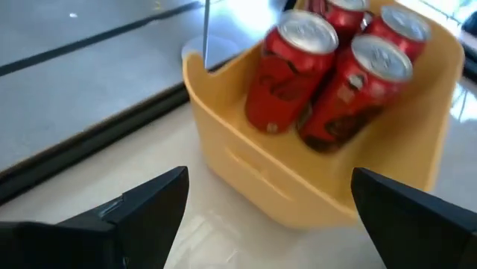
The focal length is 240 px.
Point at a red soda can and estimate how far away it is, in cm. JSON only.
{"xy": [300, 43], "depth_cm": 19.4}
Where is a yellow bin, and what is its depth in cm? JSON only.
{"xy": [292, 179], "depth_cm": 14.1}
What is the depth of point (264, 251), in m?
0.226
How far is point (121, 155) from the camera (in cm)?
24.9
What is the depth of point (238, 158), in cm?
17.5
